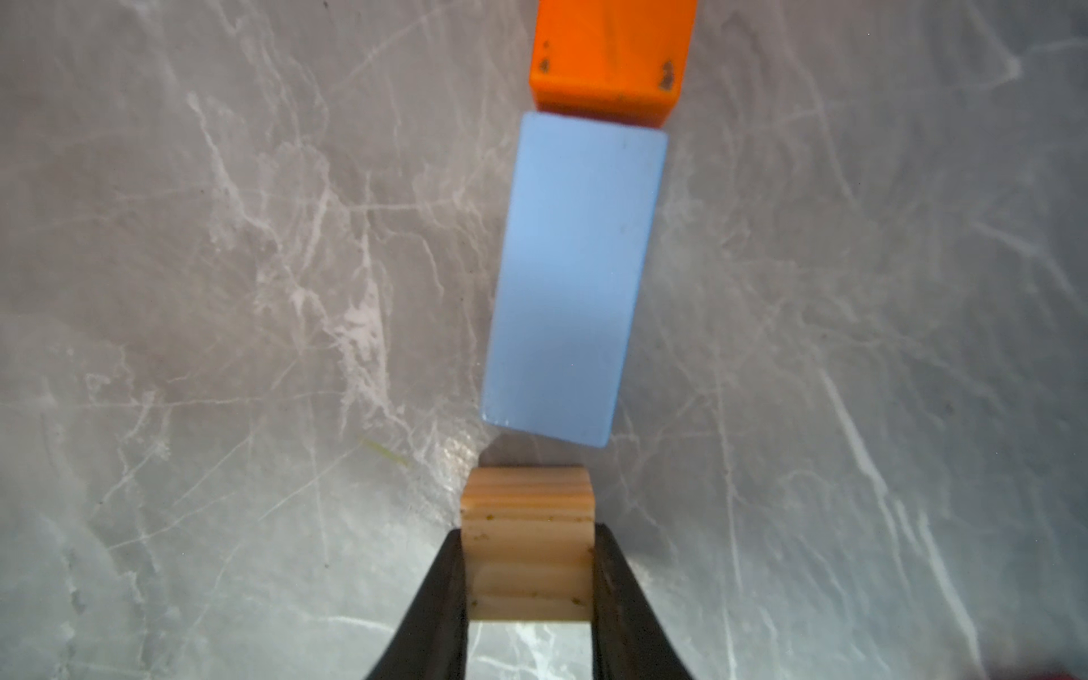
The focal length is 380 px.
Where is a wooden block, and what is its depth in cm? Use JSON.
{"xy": [525, 545], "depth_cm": 8.4}
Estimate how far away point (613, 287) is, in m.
0.076
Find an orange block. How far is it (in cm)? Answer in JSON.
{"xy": [610, 52], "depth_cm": 7.0}
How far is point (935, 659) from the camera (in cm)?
9.5
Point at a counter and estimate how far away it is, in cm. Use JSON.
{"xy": [236, 296], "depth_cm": 10.1}
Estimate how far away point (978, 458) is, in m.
0.087
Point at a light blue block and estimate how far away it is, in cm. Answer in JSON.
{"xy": [573, 276], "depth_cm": 7.6}
